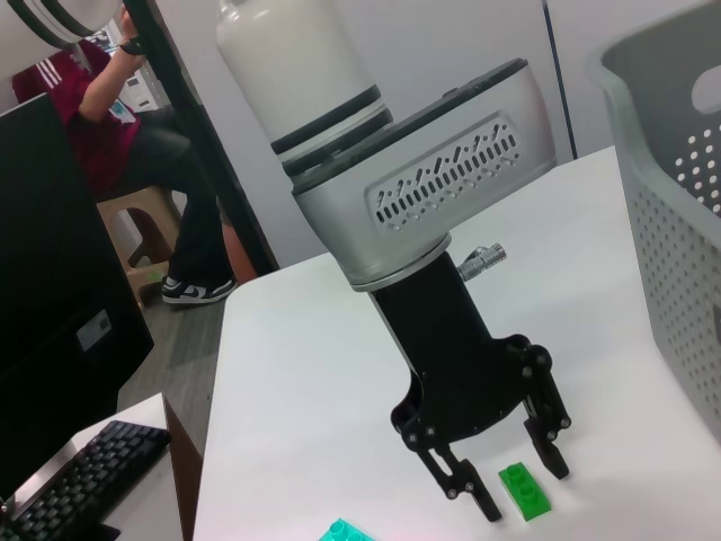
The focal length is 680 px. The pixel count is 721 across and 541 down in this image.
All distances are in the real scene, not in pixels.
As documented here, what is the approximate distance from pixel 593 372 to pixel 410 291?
7.70 inches

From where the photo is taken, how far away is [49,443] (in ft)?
2.567

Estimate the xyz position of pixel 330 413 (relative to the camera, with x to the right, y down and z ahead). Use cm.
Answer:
(-2.7, 10.1, 49.8)

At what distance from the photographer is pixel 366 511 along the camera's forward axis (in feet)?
1.347

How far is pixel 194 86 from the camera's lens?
2.391 ft

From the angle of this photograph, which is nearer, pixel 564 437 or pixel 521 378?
pixel 521 378

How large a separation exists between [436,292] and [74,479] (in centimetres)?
70.5

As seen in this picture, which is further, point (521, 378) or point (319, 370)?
point (319, 370)

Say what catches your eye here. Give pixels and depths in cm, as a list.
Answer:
- green block (526, 491): 36.9 cm

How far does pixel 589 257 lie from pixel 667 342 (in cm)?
16.3

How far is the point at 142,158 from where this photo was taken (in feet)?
6.836

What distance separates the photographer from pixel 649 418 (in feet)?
1.301

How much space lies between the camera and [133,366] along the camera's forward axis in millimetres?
882

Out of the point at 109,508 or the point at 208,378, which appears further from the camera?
the point at 208,378

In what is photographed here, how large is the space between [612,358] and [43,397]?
61.6cm

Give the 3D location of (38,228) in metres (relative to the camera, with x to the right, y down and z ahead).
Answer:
(-0.352, -0.050, 0.740)

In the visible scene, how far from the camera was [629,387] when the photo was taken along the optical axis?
0.422m

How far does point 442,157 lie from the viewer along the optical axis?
0.274 metres
